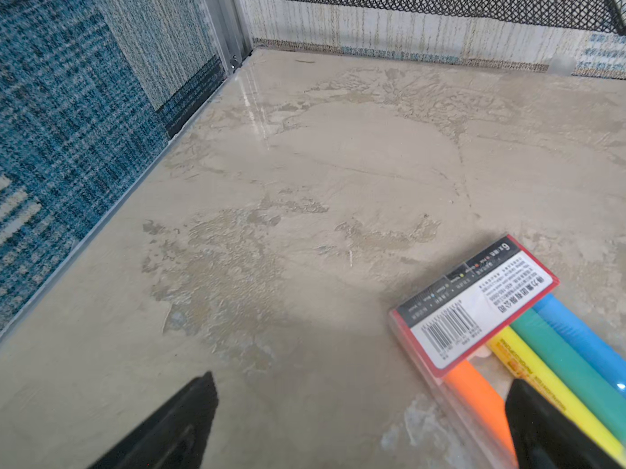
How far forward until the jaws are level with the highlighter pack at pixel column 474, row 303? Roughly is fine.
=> 7 centimetres
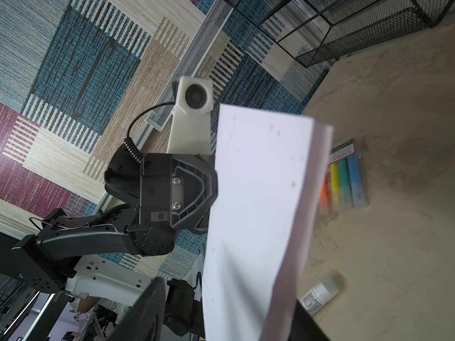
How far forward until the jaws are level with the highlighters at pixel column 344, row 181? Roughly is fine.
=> 25 centimetres
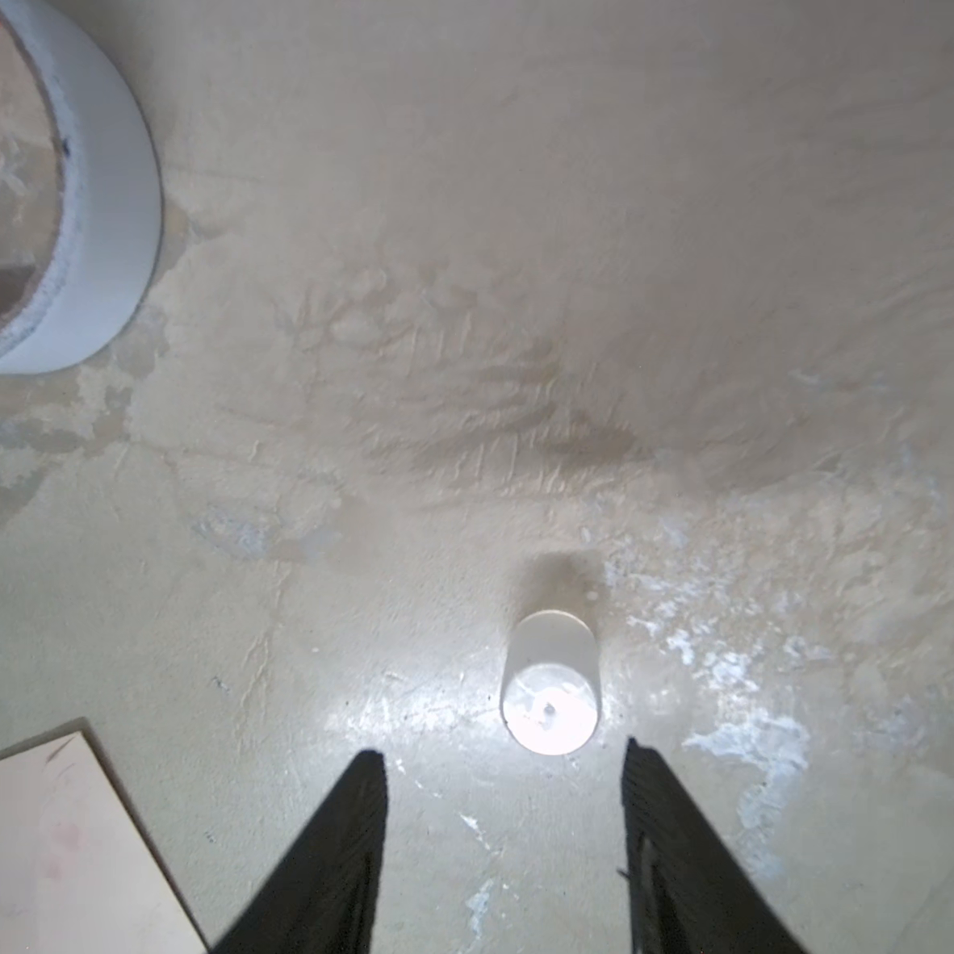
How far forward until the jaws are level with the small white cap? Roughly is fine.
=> 3 centimetres
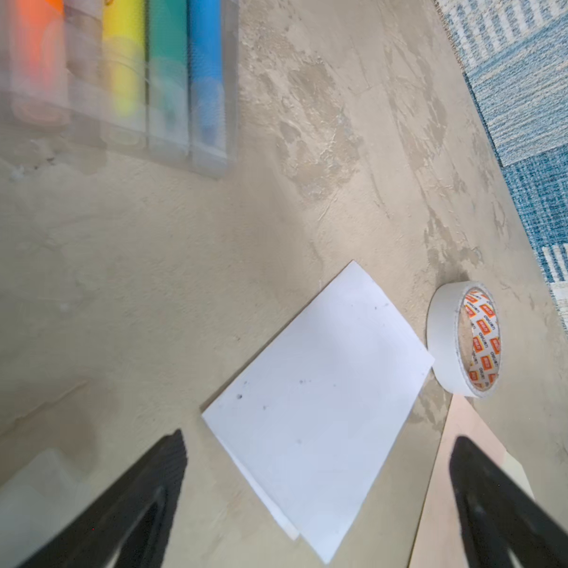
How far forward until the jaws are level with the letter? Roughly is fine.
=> 6 centimetres
